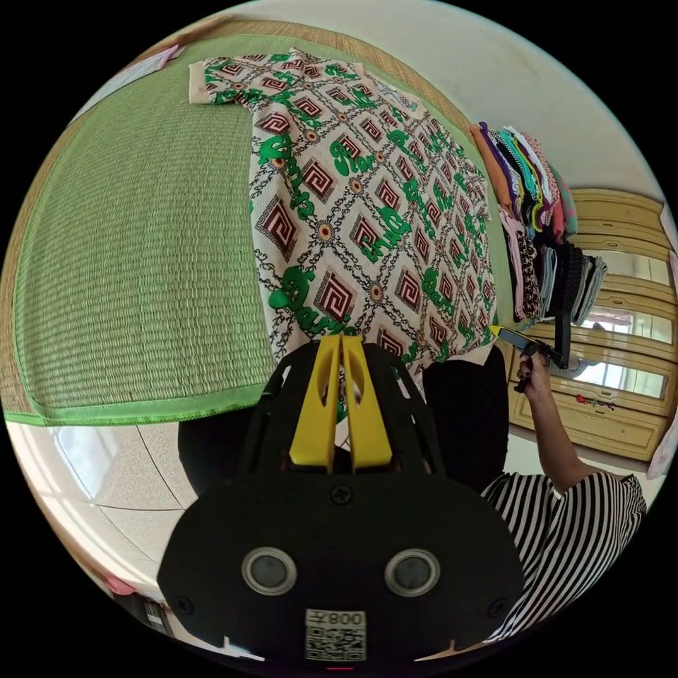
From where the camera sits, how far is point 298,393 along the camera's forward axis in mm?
84

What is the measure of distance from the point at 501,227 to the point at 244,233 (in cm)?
94.7

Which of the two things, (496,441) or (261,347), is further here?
(496,441)

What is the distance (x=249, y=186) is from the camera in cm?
14.8

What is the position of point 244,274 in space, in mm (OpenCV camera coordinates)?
(-90, -65, 166)

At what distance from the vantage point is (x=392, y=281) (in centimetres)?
25.9

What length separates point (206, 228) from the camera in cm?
14.2

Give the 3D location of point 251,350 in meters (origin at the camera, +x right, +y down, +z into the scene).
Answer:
(-0.084, 0.006, 0.174)

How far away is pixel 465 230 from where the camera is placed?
15.21 inches

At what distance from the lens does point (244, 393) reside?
17.2 centimetres

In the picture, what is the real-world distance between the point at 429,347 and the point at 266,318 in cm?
24.1

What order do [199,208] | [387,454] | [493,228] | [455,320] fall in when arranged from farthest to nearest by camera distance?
[493,228] → [455,320] → [199,208] → [387,454]

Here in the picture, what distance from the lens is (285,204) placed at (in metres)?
0.17

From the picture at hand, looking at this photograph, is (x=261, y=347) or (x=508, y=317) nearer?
(x=261, y=347)

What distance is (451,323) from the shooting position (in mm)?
342

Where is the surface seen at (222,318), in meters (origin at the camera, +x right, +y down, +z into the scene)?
(-0.106, -0.024, 0.160)

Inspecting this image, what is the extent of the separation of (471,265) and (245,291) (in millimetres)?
481

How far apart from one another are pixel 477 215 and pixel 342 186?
0.47 metres

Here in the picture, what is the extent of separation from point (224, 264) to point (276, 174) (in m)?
0.11

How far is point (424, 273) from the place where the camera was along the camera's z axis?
0.30 m

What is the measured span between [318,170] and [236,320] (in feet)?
0.68

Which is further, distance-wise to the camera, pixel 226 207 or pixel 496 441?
pixel 496 441

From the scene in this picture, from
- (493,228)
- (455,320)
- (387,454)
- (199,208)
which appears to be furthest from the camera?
(493,228)
